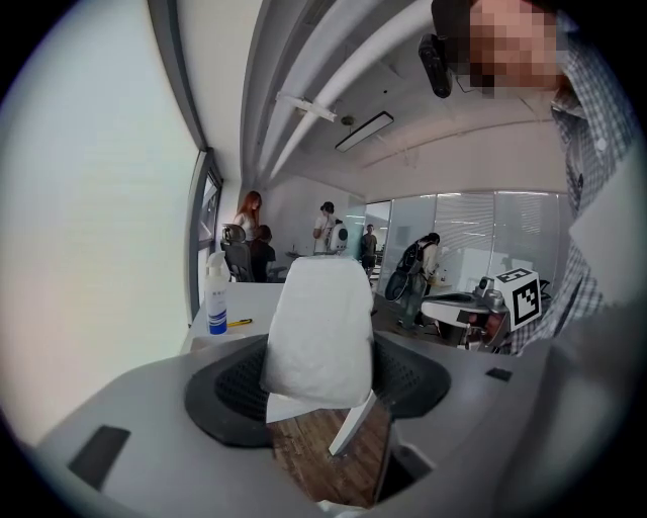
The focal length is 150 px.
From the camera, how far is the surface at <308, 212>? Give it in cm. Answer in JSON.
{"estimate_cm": 338.4}
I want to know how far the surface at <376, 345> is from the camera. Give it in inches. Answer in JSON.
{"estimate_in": 2.9}
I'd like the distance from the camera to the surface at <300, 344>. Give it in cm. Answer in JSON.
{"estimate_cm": 7.1}
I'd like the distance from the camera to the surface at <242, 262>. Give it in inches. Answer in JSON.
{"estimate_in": 55.3}
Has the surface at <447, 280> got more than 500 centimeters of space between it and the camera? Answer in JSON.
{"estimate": false}
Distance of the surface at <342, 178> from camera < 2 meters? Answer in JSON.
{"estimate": false}
